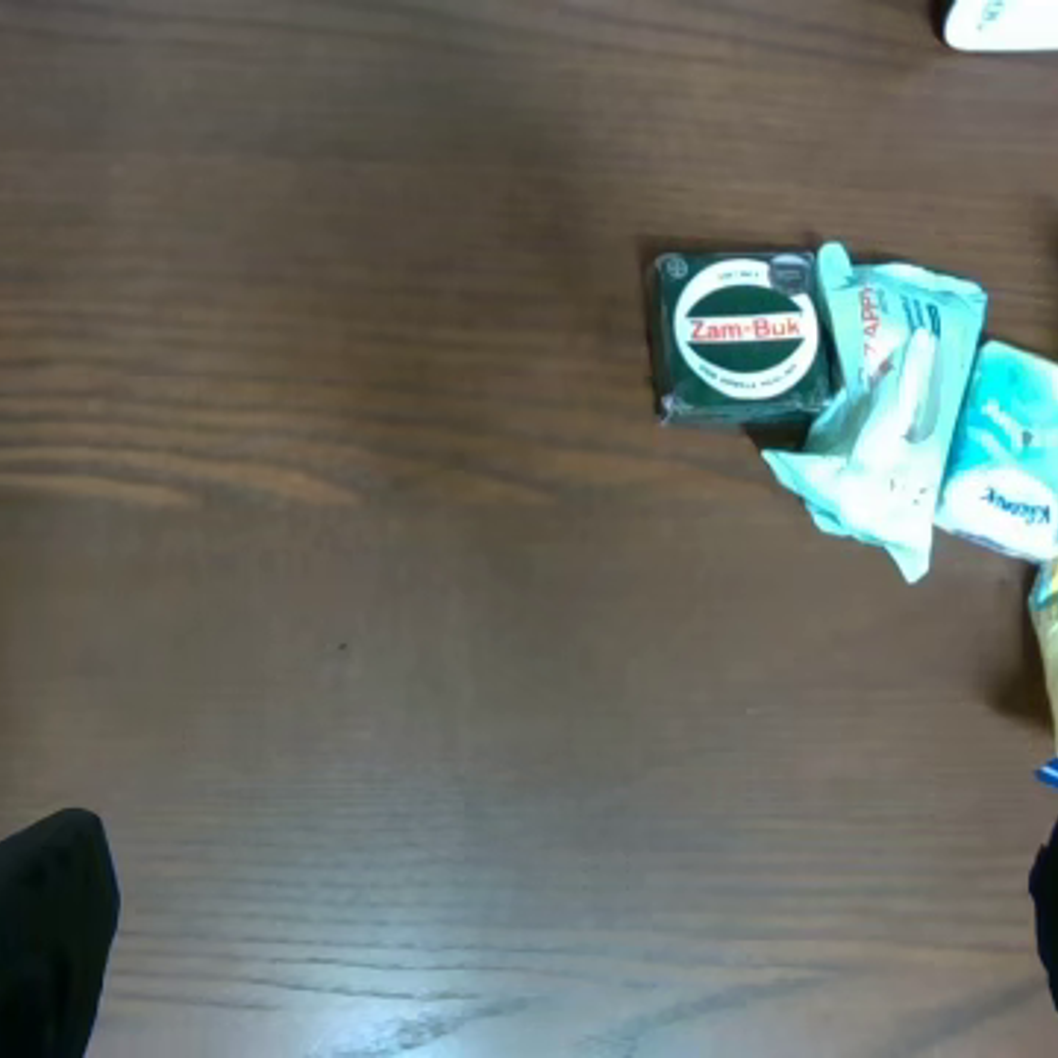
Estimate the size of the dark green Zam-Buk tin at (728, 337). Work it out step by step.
Real span ≈ 6.4 cm
Edges: (656, 337), (824, 337)
Span in the image = 824 - 656 = 168 px
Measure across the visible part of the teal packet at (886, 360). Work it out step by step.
Real span ≈ 11.1 cm
Edges: (841, 532), (912, 265)
Span in the image = √((912 - 841)² + (532 - 265)²) = 276 px
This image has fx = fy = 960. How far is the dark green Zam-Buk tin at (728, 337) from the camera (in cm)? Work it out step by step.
Distance = focal length · real span / span in the image = 960 · 6.4 / 168 = 36.6 cm
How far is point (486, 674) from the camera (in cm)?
35.7
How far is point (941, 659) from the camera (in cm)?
37.6
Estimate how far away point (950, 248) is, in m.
0.404
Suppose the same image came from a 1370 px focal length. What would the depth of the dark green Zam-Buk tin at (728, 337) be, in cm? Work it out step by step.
Distance = focal length · real span / span in the image = 1370 · 6.4 / 168 = 52.2 cm
